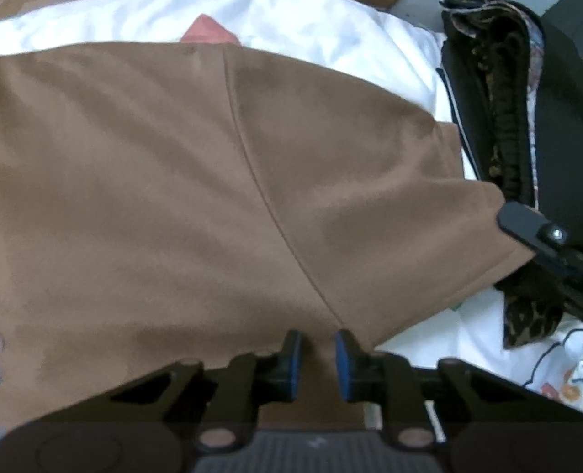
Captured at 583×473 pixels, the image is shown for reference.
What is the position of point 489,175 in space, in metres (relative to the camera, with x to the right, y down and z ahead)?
(0.163, -0.054, 0.246)

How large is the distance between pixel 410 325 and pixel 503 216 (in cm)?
8.7

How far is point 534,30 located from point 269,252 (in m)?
0.237

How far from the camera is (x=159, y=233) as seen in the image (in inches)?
6.67

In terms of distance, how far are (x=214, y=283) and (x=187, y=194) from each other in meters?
0.052

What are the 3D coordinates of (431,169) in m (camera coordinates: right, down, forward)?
(0.105, -0.052, 0.239)

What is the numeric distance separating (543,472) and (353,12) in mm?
319

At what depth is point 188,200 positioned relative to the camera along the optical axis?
0.588ft

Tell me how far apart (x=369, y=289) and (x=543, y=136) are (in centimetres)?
16.9

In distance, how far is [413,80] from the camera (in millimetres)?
258

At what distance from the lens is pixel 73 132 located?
0.169 metres

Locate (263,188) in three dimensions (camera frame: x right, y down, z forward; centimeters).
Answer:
(-1.6, -2.7, 19.2)

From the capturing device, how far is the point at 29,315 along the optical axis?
0.133 m

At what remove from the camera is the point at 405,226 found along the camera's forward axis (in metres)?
0.205

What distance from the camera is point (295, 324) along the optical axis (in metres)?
0.165

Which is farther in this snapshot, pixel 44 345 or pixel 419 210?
pixel 419 210

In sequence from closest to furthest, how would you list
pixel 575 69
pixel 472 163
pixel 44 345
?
1. pixel 44 345
2. pixel 575 69
3. pixel 472 163

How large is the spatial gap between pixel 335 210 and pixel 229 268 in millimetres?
71

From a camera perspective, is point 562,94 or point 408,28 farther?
point 408,28

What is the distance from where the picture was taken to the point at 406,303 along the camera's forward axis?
0.622 feet

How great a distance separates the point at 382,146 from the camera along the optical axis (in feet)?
0.764

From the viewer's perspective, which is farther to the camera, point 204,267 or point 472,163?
point 472,163

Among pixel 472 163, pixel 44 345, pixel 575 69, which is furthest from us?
pixel 472 163
